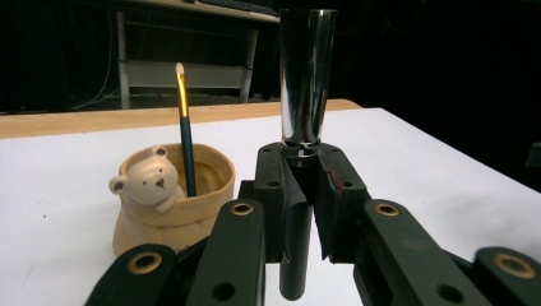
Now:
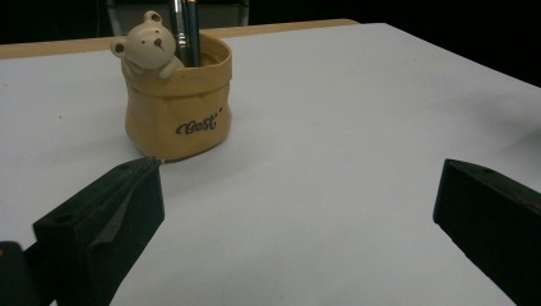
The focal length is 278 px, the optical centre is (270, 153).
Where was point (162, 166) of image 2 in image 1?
hidden
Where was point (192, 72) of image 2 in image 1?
[192, 202]
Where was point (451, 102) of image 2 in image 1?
[450, 207]
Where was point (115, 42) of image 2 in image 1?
[115, 180]
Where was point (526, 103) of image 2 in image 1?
[524, 211]
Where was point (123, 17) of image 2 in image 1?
[132, 70]
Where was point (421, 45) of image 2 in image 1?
[417, 135]
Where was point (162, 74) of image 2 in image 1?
[160, 208]
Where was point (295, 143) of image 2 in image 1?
hidden
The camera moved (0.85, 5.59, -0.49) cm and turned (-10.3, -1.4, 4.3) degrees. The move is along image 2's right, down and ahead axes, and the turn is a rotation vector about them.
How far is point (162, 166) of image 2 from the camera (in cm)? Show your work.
In image 1: hidden, so can't triangulate
Depth by eye ≈ 21.6 cm
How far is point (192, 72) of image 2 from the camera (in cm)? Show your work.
In image 1: (192, 202)
Lens distortion: small
Without the rotation = (192, 202) rotated by (10.3, 1.4, -4.3) degrees = (202, 157)
Parallax in y = 157 - 72 = 85 px
Pixels from centre = 157 - 153 = 4 px
Depth = (focal length × move down - pixels from centre × move ahead) / parallax = (278 × 5.59 - 4 × (-0.49)) / 85 = (1554.02 - (-1.96)) / 85 = 1555.98 / 85 = 18.3 cm
